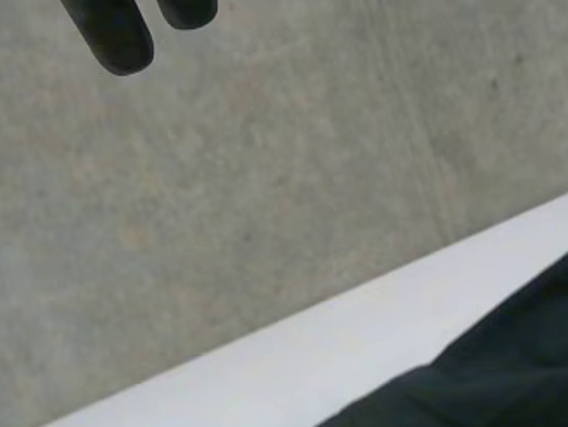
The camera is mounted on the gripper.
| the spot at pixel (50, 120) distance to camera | 66.0 centimeters |
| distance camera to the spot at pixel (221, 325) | 73.3 centimeters |
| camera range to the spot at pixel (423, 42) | 68.8 centimeters |
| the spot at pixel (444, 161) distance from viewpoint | 72.3 centimeters |
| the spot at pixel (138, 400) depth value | 70.2 centimeters |
